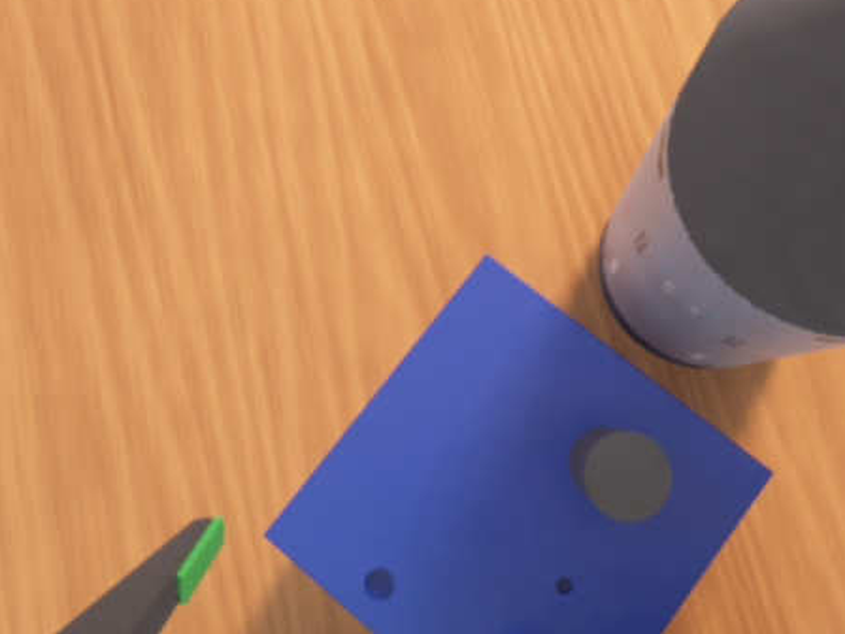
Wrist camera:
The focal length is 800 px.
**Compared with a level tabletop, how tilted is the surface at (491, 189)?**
0°.

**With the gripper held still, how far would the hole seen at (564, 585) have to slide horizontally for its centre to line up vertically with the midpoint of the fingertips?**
21 mm.

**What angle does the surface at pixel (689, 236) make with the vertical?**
0°.

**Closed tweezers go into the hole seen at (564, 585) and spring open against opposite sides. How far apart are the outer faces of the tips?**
4 mm.

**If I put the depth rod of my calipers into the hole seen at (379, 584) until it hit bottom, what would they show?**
4 mm.

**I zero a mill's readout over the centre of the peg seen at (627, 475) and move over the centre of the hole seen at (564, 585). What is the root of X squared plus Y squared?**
30 mm.

